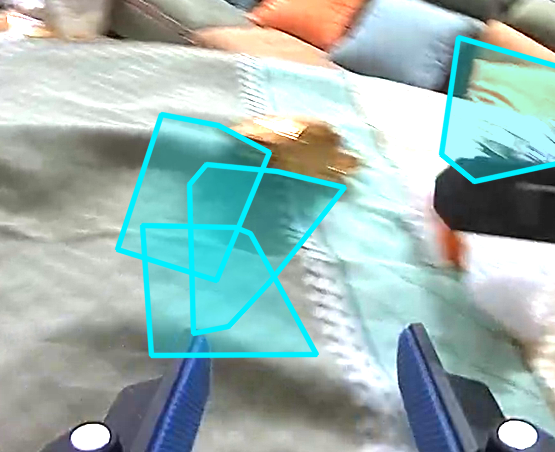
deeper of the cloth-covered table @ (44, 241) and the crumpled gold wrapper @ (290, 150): the crumpled gold wrapper
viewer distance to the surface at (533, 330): 0.227 m
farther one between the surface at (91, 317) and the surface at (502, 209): the surface at (91, 317)
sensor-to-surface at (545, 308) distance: 0.222 m
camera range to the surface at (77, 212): 0.216 m
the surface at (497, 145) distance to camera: 0.428 m
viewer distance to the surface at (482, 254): 0.233 m
